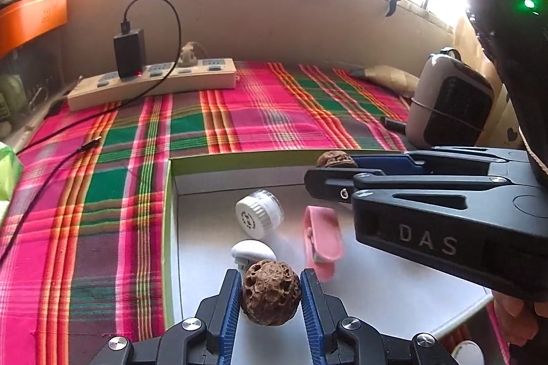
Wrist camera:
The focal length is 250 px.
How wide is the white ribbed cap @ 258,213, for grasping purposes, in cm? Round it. 3
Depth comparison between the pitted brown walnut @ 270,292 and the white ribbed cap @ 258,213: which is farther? white ribbed cap
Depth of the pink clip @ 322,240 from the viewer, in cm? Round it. 14
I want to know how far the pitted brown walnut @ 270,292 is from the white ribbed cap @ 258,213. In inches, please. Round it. 2
